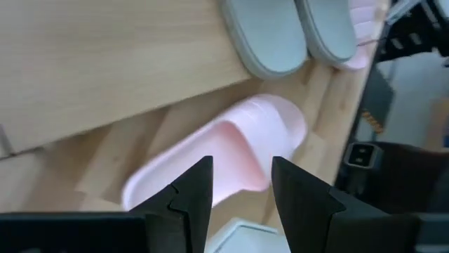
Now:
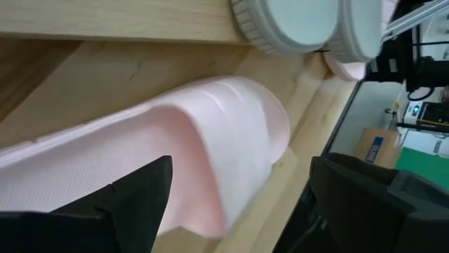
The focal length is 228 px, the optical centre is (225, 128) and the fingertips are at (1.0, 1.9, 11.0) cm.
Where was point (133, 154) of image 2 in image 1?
[209, 152]
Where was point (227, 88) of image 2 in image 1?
[253, 104]
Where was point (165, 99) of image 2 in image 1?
[220, 118]
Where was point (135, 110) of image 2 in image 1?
[206, 128]
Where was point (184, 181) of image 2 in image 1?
[240, 164]
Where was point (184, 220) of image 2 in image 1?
[244, 185]
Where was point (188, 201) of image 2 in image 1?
[244, 174]
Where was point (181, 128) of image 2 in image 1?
[231, 133]
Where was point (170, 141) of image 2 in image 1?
[227, 142]
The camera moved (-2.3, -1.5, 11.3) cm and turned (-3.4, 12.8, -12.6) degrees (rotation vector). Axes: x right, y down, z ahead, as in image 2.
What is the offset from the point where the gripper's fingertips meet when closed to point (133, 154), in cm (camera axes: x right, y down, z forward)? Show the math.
Same point in image 1: (209, 152)
Lens distortion: small
Without the rotation = (209, 152) rotated by (3.4, -12.8, 12.6) degrees = (153, 129)
Disparity in y = 129 - 154 = -25 px
Pixels from centre = 129 - 128 = 1 px
Depth = (focal length * move down - pixels from centre * move ahead) / disparity = (228 * (-1.5) - 1 * 11.3) / (-25) = (-342 - 11.3) / (-25) = -353.3 / (-25) = 14.1 cm
Right of the camera = (x - centre x) * depth / focal length = (133 - 225) * 14.1 / 228 = -5.7 cm
Down from the camera = (y - centre y) * depth / focal length = (154 - 128) * 14.1 / 228 = 1.6 cm
From the fingertips = (right, down, depth) - fingertips = (-5.7, 1.6, 14.1) - (1.0, 1.9, 11.0) = (-6.7, -0.3, 3.1) cm
If I closed now, would that point be between the fingertips? no
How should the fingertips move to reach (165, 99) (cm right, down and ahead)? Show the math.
Same point in image 1: (220, 118)
Lens distortion: small
Without the rotation = (220, 118) rotated by (3.4, -12.8, 12.6) degrees = (172, 97)
Disparity in x = 172 - 165 = 7 px, too small to triangulate
Depth by eye ~ 13.5 cm
Right of the camera = (x - centre x) * depth / focal length = (165 - 225) * 13.5 / 228 = -3.6 cm
Down from the camera = (y - centre y) * depth / focal length = (99 - 128) * 13.5 / 228 = -1.7 cm
From the fingertips = (right, down, depth) - fingertips = (-3.6, -1.7, 13.5) - (1.0, 1.9, 11.0) = (-4.6, -3.6, 2.5) cm
If I closed now, would that point be between the fingertips? no
